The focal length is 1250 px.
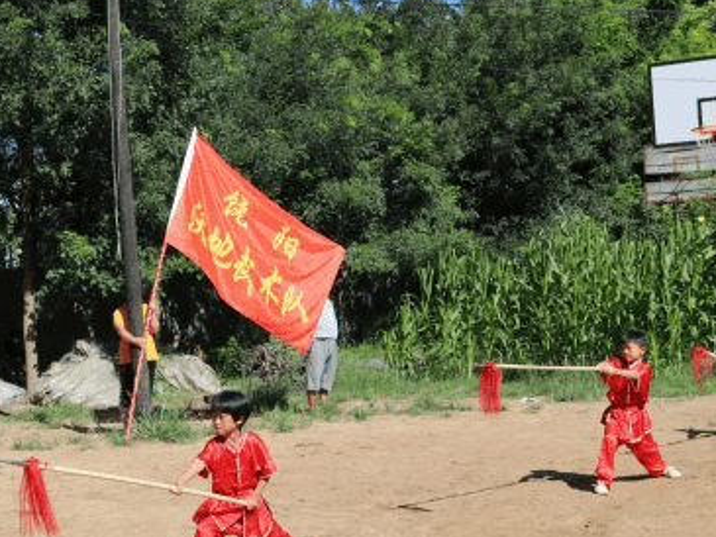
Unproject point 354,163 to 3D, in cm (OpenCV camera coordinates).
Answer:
(-8, -209, 2479)

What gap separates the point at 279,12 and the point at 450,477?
22899mm

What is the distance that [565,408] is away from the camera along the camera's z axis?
17.0 meters

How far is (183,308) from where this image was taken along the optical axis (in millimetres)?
24962

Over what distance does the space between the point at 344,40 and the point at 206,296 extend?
11.1m

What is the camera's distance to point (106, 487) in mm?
11727

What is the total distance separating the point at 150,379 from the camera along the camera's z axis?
15819 mm

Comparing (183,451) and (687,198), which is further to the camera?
(687,198)

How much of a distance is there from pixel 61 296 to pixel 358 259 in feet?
21.4

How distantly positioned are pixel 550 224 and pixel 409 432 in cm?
1335

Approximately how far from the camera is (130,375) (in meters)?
17.9

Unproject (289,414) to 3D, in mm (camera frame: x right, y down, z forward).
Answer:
(-910, 1915, 16561)

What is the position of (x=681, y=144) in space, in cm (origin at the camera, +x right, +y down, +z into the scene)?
(524, -203, 2050)

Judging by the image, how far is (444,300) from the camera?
73.4 ft

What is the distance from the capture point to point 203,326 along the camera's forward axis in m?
25.3

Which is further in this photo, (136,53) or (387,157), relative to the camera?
(387,157)

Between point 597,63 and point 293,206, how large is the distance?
8.87 metres

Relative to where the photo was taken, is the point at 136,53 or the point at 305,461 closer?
the point at 305,461

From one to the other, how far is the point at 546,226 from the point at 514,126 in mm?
2299

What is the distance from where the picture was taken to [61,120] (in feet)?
61.5

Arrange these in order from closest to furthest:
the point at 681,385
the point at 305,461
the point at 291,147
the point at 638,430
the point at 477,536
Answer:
1. the point at 477,536
2. the point at 638,430
3. the point at 305,461
4. the point at 681,385
5. the point at 291,147

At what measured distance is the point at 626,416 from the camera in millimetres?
10937

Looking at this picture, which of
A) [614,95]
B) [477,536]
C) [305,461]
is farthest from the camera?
[614,95]
